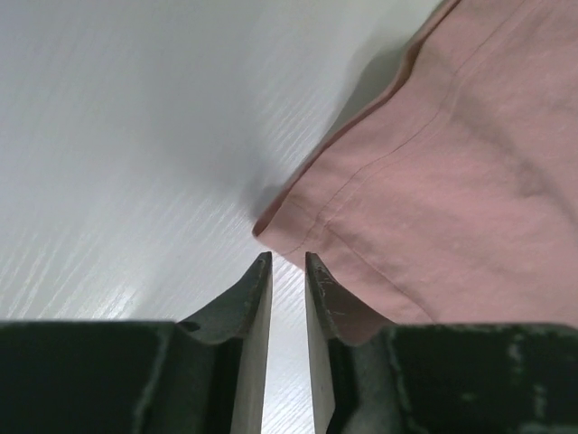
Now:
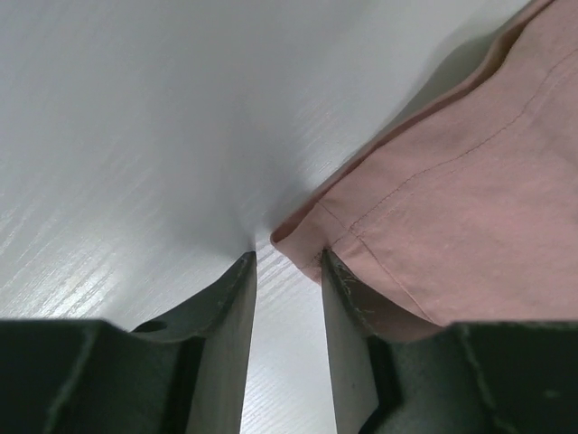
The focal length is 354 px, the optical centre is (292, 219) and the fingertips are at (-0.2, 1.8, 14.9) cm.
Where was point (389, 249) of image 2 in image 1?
[354, 233]
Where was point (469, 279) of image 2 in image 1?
[432, 253]
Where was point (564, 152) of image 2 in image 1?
[487, 138]
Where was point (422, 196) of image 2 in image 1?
[372, 185]
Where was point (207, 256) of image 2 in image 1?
[209, 252]
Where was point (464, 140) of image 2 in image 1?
[394, 138]
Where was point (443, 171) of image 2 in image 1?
[384, 164]
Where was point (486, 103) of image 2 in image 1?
[405, 106]
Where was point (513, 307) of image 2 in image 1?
[480, 276]
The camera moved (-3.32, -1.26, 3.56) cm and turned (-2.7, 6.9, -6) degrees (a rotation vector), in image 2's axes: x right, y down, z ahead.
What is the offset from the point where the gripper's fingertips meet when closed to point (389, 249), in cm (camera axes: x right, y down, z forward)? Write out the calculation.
Match in image 1: (354, 233)
Lens distortion: small
With the camera's turn undone = (354, 233) rotated by (2.7, -6.9, 6) degrees = (310, 220)
Parallax in x = 310 − 389 = -79 px
Pixels from centre = 310 − 292 = 18 px
Depth = (focal length × move right − pixels from centre × move ahead) / parallax = (354 × (-3.32) − 18 × 3.56) / (-79) = (-1175.28 − 64.08) / (-79) = -1239.36 / (-79) = 15.7 cm
Right of the camera = (x − centre x) × depth / focal length = (389 − 292) × 15.7 / 354 = 4.3 cm
Down from the camera = (y − centre y) × depth / focal length = (249 − 219) × 15.7 / 354 = 1.3 cm
From the fingertips = (right, down, depth) − fingertips = (4.3, 1.3, 15.7) − (-0.2, 1.8, 14.9) = (4.5, -0.5, 0.8) cm
Would closing now pinch that exact spot? maybe
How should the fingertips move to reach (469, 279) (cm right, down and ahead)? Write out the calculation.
Match in image 1: (432, 253)
Lens distortion: small
With the camera's turn undone = (432, 253) rotated by (2.7, -6.9, 6) degrees = (381, 247)
Parallax in x = 381 − 469 = -88 px
Pixels from centre = 381 − 292 = 89 px
Depth = (focal length × move right − pixels from centre × move ahead) / parallax = (354 × (-3.32) − 89 × 3.56) / (-88) = (-1175.28 − 316.84) / (-88) = -1492.12 / (-88) = 17.0 cm
Right of the camera = (x − centre x) × depth / focal length = (469 − 292) × 17.0 / 354 = 8.5 cm
Down from the camera = (y − centre y) × depth / focal length = (279 − 219) × 17.0 / 354 = 2.9 cm
From the fingertips = (right, down, depth) − fingertips = (8.5, 2.9, 17.0) − (-0.2, 1.8, 14.9) = (8.7, 1.1, 2.1) cm
Would closing now pinch that exact spot? no
